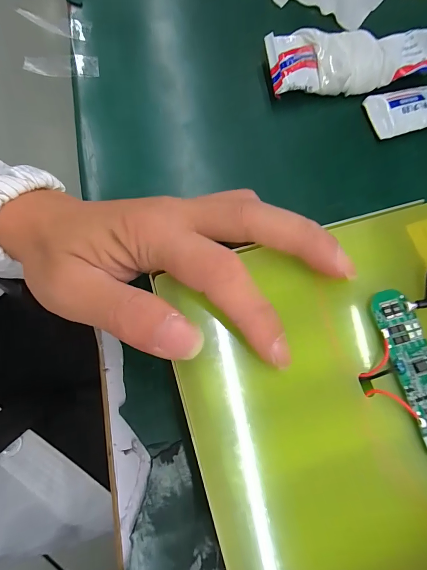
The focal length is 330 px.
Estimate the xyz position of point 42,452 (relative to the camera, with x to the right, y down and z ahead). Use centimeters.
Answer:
(-16.9, 16.3, 32.3)

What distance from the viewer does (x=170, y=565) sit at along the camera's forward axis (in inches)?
7.01

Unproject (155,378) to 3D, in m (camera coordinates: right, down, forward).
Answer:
(-0.036, 0.056, 0.201)

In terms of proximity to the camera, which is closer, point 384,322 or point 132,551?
point 384,322

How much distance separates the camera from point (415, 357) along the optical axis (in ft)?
0.46

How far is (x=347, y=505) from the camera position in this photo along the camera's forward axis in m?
0.13

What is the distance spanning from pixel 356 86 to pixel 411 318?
0.647 feet

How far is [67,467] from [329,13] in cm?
47.5

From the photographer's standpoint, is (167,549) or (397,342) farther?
(167,549)

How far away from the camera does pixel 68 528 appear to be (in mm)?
317

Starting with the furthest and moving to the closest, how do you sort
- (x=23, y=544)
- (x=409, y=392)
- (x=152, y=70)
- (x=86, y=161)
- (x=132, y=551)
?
(x=23, y=544) > (x=152, y=70) > (x=86, y=161) > (x=132, y=551) > (x=409, y=392)

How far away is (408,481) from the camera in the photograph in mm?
133

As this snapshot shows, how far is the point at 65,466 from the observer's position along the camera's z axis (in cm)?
32.8

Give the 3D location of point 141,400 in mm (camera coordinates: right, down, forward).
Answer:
(-44, 68, 198)

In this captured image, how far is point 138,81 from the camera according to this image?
0.25 m

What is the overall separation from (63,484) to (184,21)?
0.42 meters

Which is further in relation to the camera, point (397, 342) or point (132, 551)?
point (132, 551)

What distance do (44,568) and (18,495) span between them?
809 millimetres

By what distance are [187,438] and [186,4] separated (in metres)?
0.32

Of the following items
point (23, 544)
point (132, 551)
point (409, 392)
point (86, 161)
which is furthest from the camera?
point (23, 544)

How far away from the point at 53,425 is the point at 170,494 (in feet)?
0.86

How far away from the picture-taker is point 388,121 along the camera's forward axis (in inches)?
9.87

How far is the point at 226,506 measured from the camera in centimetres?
12.7
